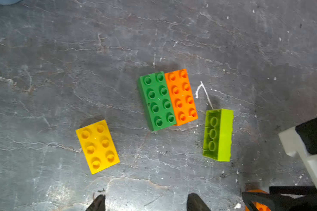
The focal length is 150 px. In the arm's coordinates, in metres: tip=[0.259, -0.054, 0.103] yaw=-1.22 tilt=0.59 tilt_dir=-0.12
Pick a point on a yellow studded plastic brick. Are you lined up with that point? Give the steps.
Yellow studded plastic brick: pixel (98, 147)
Where the gripper would land: (126, 168)
Error right in the picture ≈ -0.034 m
Error up in the picture ≈ 0.029 m
Picture right, in the arm's axes = (cos(yaw), sin(yaw)) = (cos(-1.22), sin(-1.22)) = (0.344, -0.939)
Picture up, in the arm's axes = (-sin(yaw), cos(yaw)) = (0.939, 0.344)
Move = error right * picture right + error up * picture up = -0.034 * (0.344, -0.939) + 0.029 * (0.939, 0.344) = (0.016, 0.042) m
New position = tip + move = (0.259, -0.054) + (0.016, 0.042) = (0.275, -0.012) m
Length of the move = sqrt(0.016^2 + 0.042^2) = 0.045 m
Lined up (within 0.02 m)? 0.045 >= 0.02, so no
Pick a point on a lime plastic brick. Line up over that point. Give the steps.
Lime plastic brick: pixel (218, 135)
Where the gripper would land: (126, 168)
Error right in the picture ≈ 0.116 m
Error up in the picture ≈ 0.038 m
Picture right, in the arm's axes = (cos(yaw), sin(yaw)) = (cos(-1.22), sin(-1.22)) = (0.344, -0.939)
Picture up, in the arm's axes = (-sin(yaw), cos(yaw)) = (0.939, 0.344)
Move = error right * picture right + error up * picture up = 0.116 * (0.344, -0.939) + 0.038 * (0.939, 0.344) = (0.076, -0.096) m
New position = tip + move = (0.259, -0.054) + (0.076, -0.096) = (0.335, -0.150) m
Length of the move = sqrt(0.076^2 + (-0.096)^2) = 0.122 m
Lined up already (within 0.02 m)? 0.122 >= 0.02, so no
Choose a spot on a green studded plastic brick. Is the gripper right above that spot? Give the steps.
Green studded plastic brick: pixel (157, 100)
Where the gripper would land: (126, 168)
Error right in the picture ≈ 0.034 m
Error up in the picture ≈ 0.078 m
Picture right, in the arm's axes = (cos(yaw), sin(yaw)) = (cos(-1.22), sin(-1.22)) = (0.344, -0.939)
Picture up, in the arm's axes = (-sin(yaw), cos(yaw)) = (0.939, 0.344)
Move = error right * picture right + error up * picture up = 0.034 * (0.344, -0.939) + 0.078 * (0.939, 0.344) = (0.085, -0.005) m
New position = tip + move = (0.259, -0.054) + (0.085, -0.005) = (0.344, -0.059) m
Length of the move = sqrt(0.085^2 + (-0.005)^2) = 0.085 m
Lined up (within 0.02 m)? 0.085 >= 0.02, so no
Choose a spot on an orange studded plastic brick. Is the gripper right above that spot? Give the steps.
Orange studded plastic brick: pixel (182, 96)
Where the gripper would land: (126, 168)
Error right in the picture ≈ 0.067 m
Error up in the picture ≈ 0.085 m
Picture right, in the arm's axes = (cos(yaw), sin(yaw)) = (cos(-1.22), sin(-1.22)) = (0.344, -0.939)
Picture up, in the arm's axes = (-sin(yaw), cos(yaw)) = (0.939, 0.344)
Move = error right * picture right + error up * picture up = 0.067 * (0.344, -0.939) + 0.085 * (0.939, 0.344) = (0.103, -0.034) m
New position = tip + move = (0.259, -0.054) + (0.103, -0.034) = (0.362, -0.088) m
Length of the move = sqrt(0.103^2 + (-0.034)^2) = 0.108 m
Lined up (within 0.02 m)? 0.108 >= 0.02, so no
